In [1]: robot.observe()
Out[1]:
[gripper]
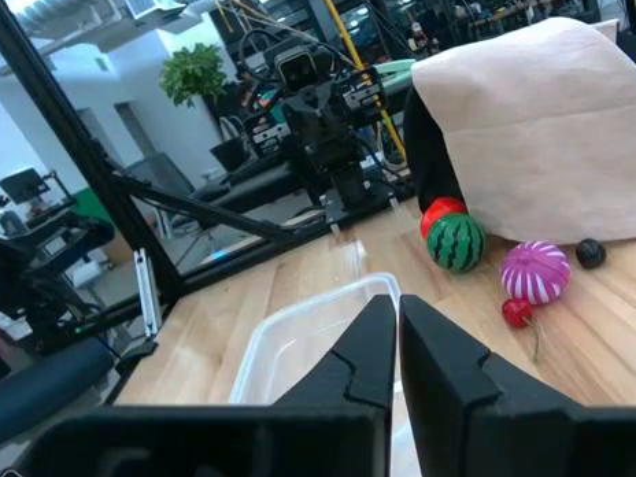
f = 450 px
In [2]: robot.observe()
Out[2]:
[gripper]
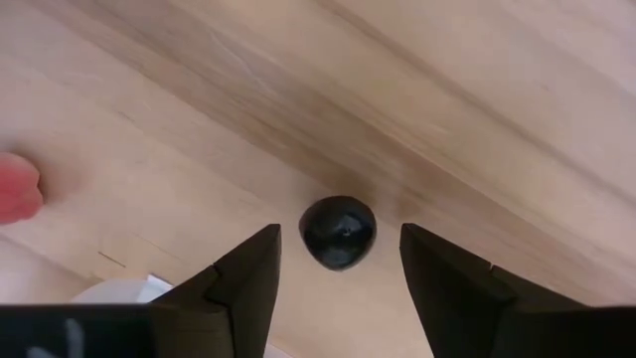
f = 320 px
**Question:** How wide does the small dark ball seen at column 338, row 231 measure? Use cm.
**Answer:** 2.5 centimetres

